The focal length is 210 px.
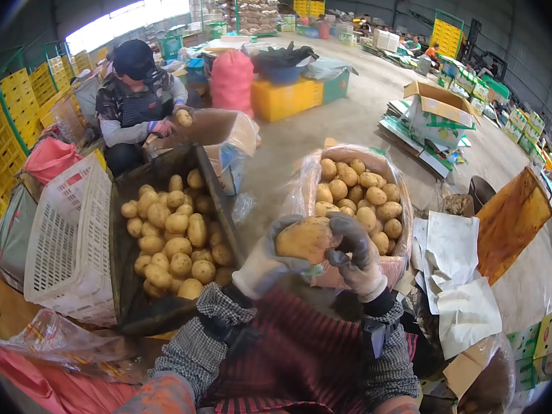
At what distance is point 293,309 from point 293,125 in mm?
1407

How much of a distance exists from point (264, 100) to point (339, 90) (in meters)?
0.89

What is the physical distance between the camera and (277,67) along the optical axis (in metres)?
1.28

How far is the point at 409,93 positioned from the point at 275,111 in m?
1.04

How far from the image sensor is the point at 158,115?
91.5cm

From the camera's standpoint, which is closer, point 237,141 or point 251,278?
point 251,278

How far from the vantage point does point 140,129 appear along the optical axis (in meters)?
0.76

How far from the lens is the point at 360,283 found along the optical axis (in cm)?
29.1

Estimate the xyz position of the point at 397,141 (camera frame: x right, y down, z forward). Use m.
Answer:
(0.942, -0.516, 1.406)

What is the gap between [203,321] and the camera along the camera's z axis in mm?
300

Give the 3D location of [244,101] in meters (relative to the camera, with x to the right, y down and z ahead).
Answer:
(-0.212, -0.720, 1.316)

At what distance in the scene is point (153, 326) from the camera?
1.276ft

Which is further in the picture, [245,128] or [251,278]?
[245,128]

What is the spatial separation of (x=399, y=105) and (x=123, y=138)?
2.05 meters

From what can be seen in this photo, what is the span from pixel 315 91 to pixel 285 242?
1.64 metres

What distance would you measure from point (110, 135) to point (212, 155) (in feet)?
1.66

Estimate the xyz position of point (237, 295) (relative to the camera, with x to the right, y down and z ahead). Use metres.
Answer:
(-0.064, 0.145, 0.323)

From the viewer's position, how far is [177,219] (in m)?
0.63

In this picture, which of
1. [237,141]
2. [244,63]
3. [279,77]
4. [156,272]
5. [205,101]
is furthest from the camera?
[205,101]

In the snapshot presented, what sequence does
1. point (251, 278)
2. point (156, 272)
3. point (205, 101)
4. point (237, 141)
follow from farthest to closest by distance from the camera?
1. point (205, 101)
2. point (237, 141)
3. point (156, 272)
4. point (251, 278)

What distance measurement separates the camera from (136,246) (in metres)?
0.67

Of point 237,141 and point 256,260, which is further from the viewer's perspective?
point 237,141

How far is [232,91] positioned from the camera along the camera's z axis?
1221 millimetres
